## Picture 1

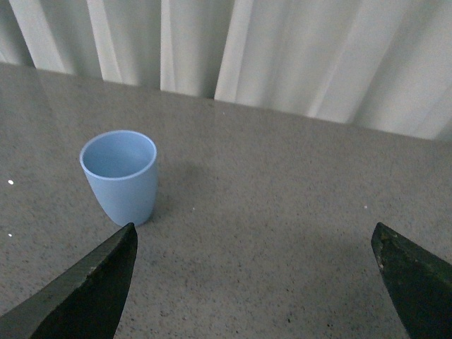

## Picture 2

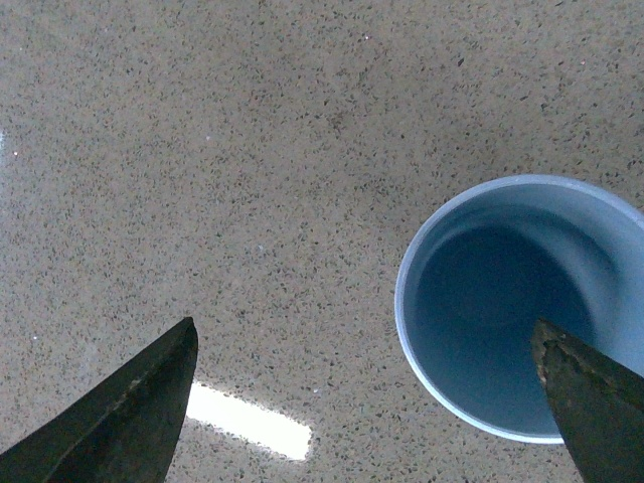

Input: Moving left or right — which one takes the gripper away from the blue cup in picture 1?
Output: right
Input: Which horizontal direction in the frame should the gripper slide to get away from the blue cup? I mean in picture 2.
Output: left
